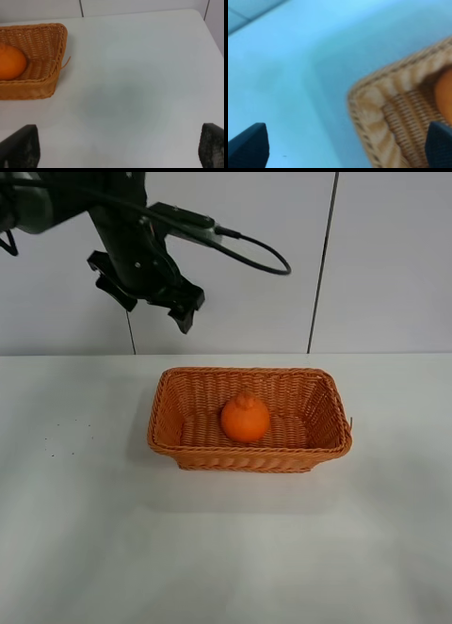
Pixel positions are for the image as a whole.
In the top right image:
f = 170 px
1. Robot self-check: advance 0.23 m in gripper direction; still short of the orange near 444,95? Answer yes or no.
No.
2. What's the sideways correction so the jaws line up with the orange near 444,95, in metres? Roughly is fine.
Right 0.14 m.
